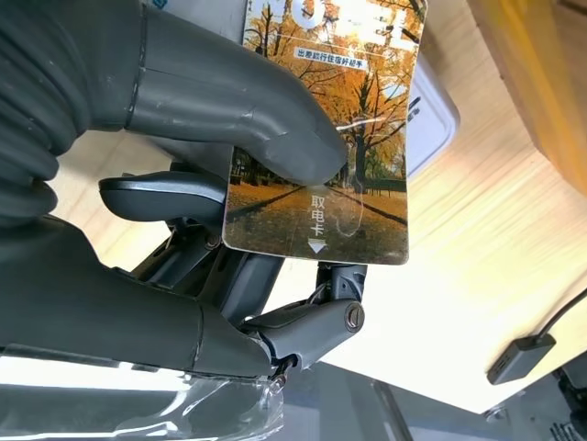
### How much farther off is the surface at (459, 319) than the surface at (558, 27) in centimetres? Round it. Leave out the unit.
23

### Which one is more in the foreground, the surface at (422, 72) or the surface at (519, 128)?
surface at (422, 72)

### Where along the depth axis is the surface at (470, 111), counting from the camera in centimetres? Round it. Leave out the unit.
20

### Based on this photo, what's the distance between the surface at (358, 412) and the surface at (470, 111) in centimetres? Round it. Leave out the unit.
137

